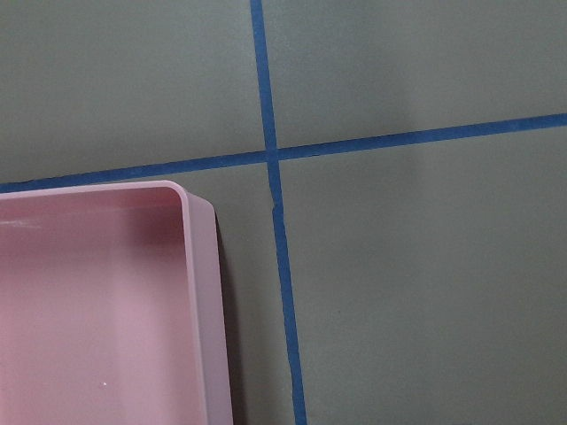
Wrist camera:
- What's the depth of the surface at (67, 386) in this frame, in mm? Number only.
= 366
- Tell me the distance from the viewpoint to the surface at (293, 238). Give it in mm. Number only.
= 354
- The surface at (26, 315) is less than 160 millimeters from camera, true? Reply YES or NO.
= NO
